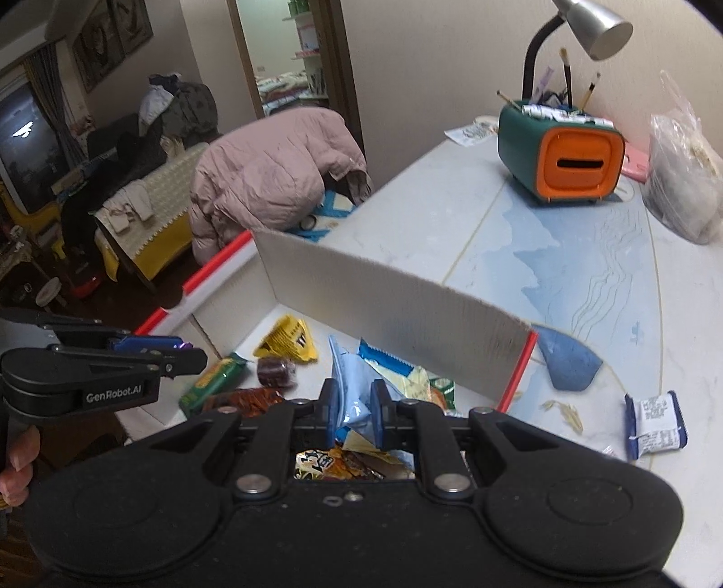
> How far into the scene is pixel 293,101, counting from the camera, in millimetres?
Approx. 2914 mm.
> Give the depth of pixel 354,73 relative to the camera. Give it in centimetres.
Approx. 99.0 cm.
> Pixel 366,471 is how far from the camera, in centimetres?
Approx. 21.2 cm.
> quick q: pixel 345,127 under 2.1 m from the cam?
Yep.
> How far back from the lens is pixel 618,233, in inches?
Approx. 15.9 in.
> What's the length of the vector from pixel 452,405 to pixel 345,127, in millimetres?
Approx. 949 mm.
